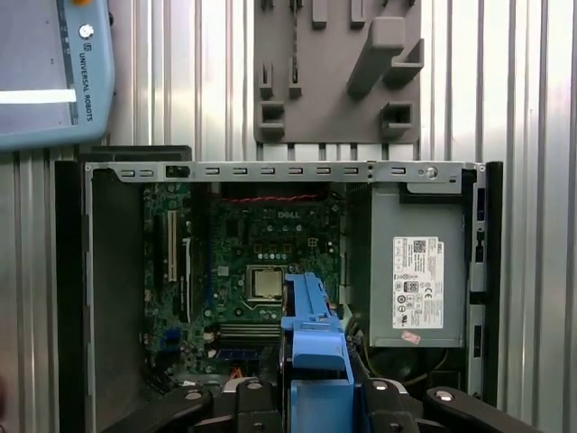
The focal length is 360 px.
Report the depth value at the point at column 311, row 75.
1) 0.20m
2) 0.44m

2

camera to the motherboard @ column 257, row 271 distance pls
1) 0.88m
2) 0.44m

2

What is the true 3D distance from the motherboard @ column 257, row 271 to the point at column 497, row 345?
1) 0.37m
2) 0.26m

2

Estimate how far from the lens the pendant @ column 45, row 72 is.
1) 0.63m
2) 0.95m
3) 0.42m
4) 1.42m

3

Next, the distance between the pendant @ column 45, row 72 and the point at column 408, row 259.
1) 0.80m
2) 0.27m
3) 0.46m
4) 1.38m

3

Quick one: depth of the point at column 264, row 162?
1) 0.17m
2) 0.06m
3) 0.28m
4) 0.10m

3

